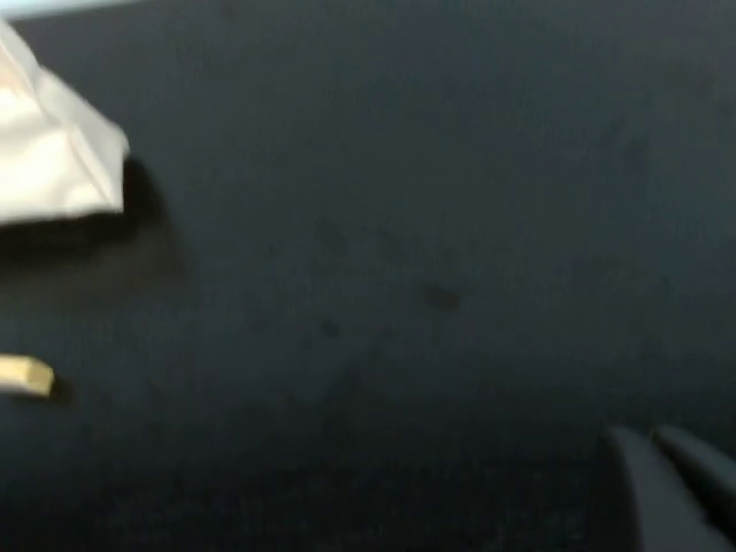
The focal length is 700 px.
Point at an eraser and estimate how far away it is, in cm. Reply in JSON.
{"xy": [25, 376], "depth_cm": 37.8}
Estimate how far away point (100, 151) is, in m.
0.406
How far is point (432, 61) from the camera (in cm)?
45.4
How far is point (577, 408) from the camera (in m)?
0.336
